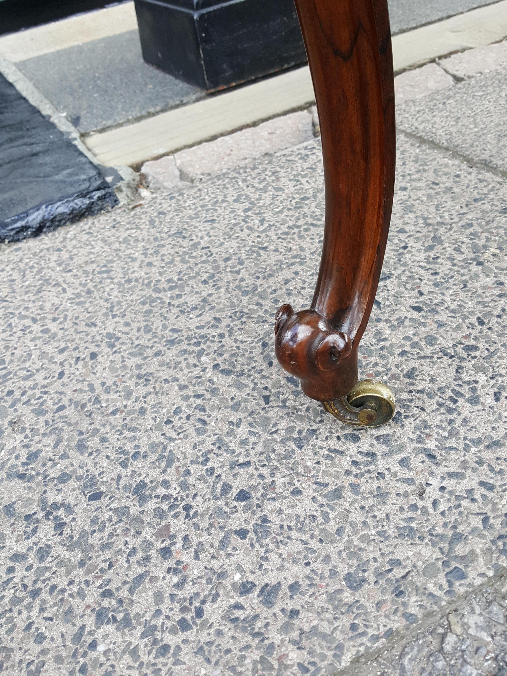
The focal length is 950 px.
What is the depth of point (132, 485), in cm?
75.5
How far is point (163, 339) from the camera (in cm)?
87.2
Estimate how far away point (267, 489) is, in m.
0.74
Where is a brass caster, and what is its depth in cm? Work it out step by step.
Location: (364, 405)
Edges: (326, 410), (393, 401)
Apparent size = √((393 − 326)² + (410 − 401)²) = 68 px
Actual size ≈ 5.4 cm
Distance from the camera = focal length × actual size / apparent size = 950 × 5.4 / 68 = 75.4 cm
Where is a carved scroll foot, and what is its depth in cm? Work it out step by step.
Location: (315, 353)
Edges: (279, 309), (347, 392)
Apparent size = √((347 − 279)² + (392 − 309)²) = 107 px
Actual size ≈ 7.8 cm
Distance from the camera = focal length × actual size / apparent size = 950 × 7.8 / 107 = 69.3 cm
